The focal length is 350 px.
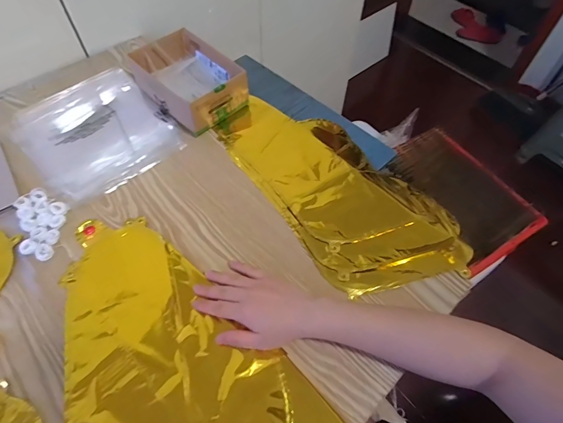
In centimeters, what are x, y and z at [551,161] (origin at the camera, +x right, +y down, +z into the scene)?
(131.5, -24.5, 171.8)

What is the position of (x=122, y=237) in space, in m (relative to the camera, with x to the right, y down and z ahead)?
(-0.218, 0.036, 0.483)

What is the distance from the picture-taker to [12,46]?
2.053 feet

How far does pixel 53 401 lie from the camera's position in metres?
0.381

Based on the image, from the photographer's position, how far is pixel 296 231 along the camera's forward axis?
0.505m

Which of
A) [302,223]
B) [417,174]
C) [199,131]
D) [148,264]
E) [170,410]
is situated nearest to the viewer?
[170,410]

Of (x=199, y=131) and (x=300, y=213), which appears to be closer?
(x=300, y=213)

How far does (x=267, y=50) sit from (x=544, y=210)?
1649mm

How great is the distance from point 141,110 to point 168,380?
1.513 feet

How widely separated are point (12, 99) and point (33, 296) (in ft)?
1.361

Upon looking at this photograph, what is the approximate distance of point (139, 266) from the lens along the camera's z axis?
46.2 cm

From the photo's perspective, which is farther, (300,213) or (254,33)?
(254,33)

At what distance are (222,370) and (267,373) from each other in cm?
5.1

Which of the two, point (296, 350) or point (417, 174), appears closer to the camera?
point (296, 350)

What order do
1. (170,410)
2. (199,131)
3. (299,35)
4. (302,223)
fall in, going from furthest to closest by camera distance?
(299,35) > (199,131) > (302,223) > (170,410)

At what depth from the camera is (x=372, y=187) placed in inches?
22.10

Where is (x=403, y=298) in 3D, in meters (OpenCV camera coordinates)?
(0.156, 0.112, 0.452)

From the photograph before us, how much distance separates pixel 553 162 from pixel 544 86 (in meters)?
0.752

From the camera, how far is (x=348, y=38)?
1388 millimetres

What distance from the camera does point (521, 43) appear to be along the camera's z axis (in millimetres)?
2275

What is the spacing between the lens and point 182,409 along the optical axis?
373 mm

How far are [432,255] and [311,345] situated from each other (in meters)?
0.217

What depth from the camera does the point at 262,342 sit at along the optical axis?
1.299 ft
